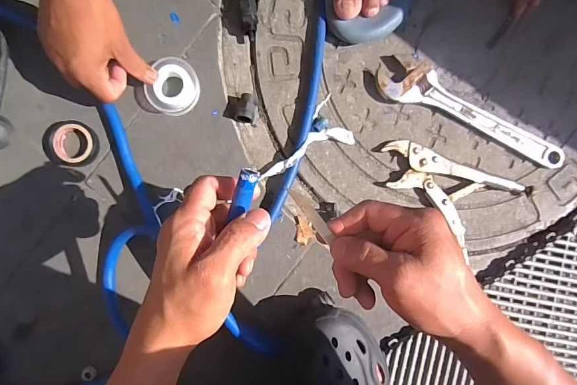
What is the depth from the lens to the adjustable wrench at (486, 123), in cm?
52.7
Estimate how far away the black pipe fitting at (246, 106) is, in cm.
50.9
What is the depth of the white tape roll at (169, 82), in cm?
50.0
